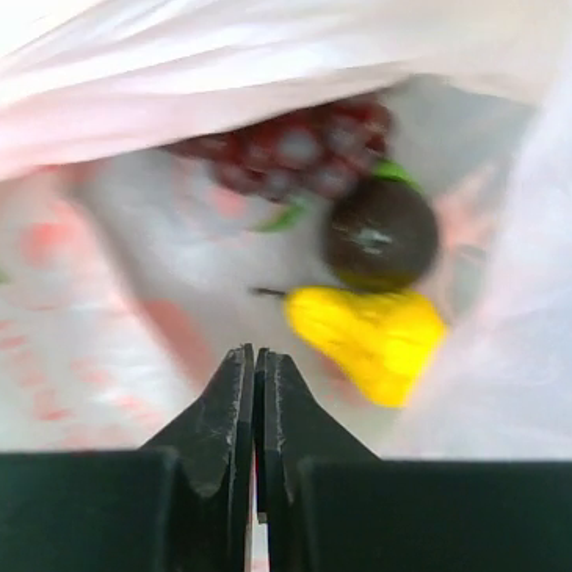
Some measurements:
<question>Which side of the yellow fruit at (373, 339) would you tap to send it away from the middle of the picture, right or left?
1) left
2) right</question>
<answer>1) left</answer>
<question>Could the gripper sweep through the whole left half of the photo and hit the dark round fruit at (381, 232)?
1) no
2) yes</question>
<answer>1) no</answer>
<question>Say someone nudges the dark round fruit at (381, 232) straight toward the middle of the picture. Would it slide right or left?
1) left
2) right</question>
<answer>1) left</answer>
